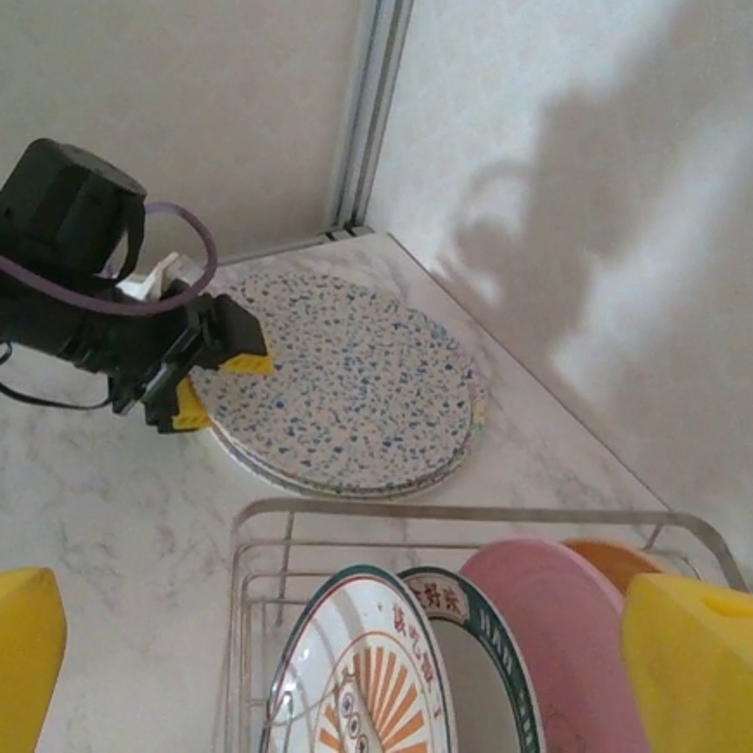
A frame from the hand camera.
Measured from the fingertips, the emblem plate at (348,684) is 0.29m away.
